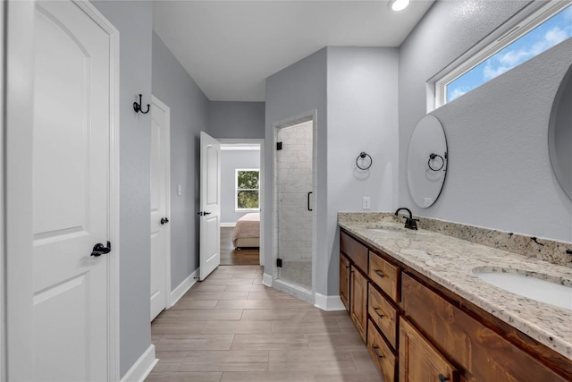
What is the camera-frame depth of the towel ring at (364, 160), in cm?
246.9
